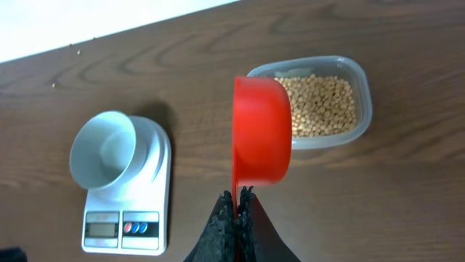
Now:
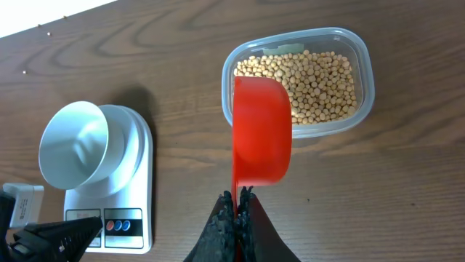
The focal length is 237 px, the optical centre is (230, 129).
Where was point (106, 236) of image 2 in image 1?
[123, 237]
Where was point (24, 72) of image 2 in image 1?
[53, 85]
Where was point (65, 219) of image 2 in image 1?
[84, 220]
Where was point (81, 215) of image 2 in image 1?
[101, 217]
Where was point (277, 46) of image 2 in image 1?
[287, 70]
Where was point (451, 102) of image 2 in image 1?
[439, 123]
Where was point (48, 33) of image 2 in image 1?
[78, 52]
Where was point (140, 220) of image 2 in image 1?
[157, 223]
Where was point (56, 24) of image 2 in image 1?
[85, 44]
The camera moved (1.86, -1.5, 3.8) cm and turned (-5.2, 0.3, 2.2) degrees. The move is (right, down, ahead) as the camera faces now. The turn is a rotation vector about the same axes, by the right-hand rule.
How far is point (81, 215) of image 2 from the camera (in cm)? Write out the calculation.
Same point in image 1: (101, 217)
Lens distortion: small
Without the rotation = (101, 217) rotated by (5.2, -0.3, -2.2) degrees = (106, 198)
Disparity in x = 106 - 81 = 25 px
Pixels from centre = 106 - 230 = -124 px
Depth = (focal length * move right - pixels from centre * move ahead) / disparity = (237 * 1.86 - (-124) * 3.8) / 25 = (440.82 - (-471.2)) / 25 = 912.02 / 25 = 36.5 cm
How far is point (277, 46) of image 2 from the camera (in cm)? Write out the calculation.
Same point in image 1: (287, 70)
Lens distortion: small
Without the rotation = (287, 70) rotated by (5.2, -0.3, -2.2) degrees = (284, 44)
Disparity in x = 284 - 277 = 7 px, too small to triangulate
Depth by eye ≈ 28.0 cm
